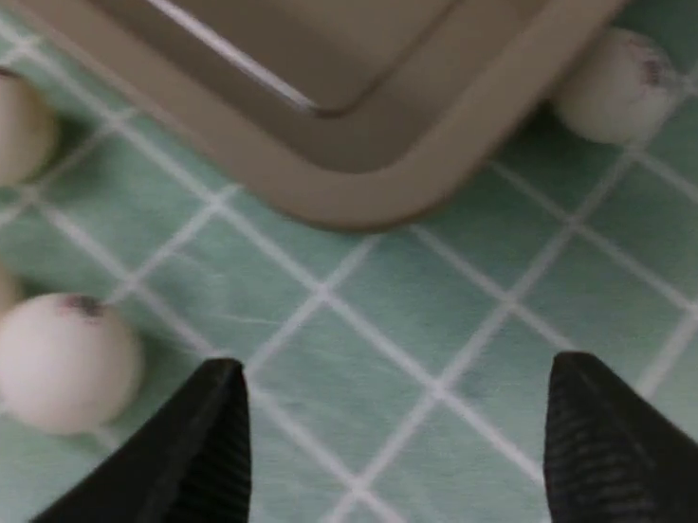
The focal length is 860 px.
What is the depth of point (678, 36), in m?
0.349
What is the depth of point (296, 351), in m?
0.273
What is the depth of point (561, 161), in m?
0.317
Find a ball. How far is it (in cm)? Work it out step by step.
Position in the image: (64, 353)
Opposite edges: (14, 310), (114, 417)
Apparent size = √((114 - 14)² + (417 - 310)²) = 146 px
True size ≈ 4.2 cm
Depth = focal length × true size / apparent size = 860 × 4.2 / 146 = 24.7 cm
